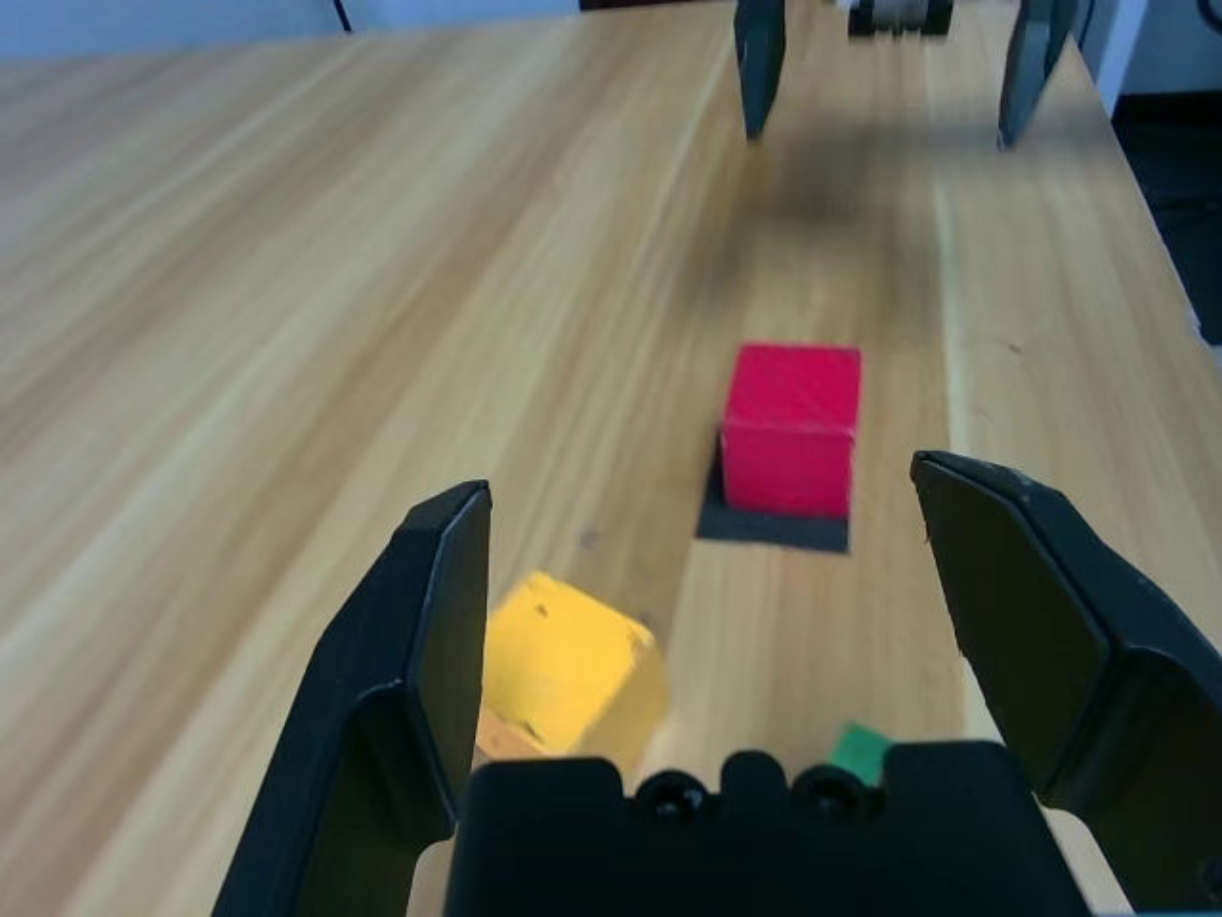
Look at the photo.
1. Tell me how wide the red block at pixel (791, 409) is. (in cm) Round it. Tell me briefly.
Looks like 4 centimeters.
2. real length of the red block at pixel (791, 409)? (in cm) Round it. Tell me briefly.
It's about 5 centimeters long.
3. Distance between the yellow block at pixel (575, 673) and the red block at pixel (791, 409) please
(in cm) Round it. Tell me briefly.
That's roughly 11 centimeters.
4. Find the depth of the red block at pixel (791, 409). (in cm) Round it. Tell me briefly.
23 centimeters or so.
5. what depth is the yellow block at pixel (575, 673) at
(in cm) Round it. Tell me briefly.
Roughly 18 centimeters from the viewpoint.
